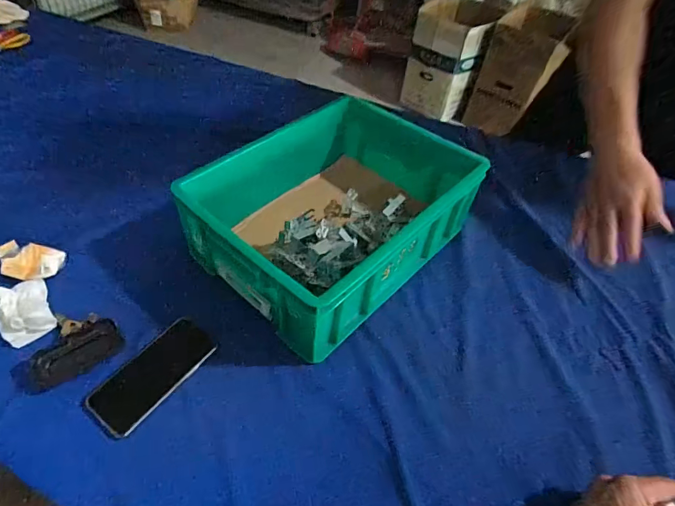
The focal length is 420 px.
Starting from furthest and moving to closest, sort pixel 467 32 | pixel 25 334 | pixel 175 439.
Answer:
pixel 467 32
pixel 25 334
pixel 175 439

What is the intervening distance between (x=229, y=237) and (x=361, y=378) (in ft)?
0.842

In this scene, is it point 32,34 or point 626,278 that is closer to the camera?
point 626,278

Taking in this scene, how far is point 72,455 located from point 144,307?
0.675ft

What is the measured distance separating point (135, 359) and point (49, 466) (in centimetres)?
14.6

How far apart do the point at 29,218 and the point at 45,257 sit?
0.568 ft

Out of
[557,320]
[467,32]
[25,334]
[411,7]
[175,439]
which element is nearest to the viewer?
[175,439]

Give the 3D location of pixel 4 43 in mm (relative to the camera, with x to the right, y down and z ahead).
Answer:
(-951, -599, 1120)

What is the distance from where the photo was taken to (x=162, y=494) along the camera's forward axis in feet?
1.502

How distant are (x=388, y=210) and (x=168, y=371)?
42.0 cm

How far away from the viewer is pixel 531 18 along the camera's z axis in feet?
6.563

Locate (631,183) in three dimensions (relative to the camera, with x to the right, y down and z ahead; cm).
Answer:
(44.8, -10.7, 68.3)

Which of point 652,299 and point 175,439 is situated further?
point 652,299

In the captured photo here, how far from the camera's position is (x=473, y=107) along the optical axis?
235.9cm

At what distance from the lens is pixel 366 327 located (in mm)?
628

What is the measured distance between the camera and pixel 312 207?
2.581 ft

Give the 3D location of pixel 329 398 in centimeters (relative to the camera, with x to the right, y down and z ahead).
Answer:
(-1.2, 19.1, 54.9)

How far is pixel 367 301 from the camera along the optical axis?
613 mm

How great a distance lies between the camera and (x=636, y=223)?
2.238 ft

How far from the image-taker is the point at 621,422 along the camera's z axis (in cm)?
56.9

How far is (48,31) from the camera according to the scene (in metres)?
1.222

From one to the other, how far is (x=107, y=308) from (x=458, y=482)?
516mm

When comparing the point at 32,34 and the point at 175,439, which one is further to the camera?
the point at 32,34
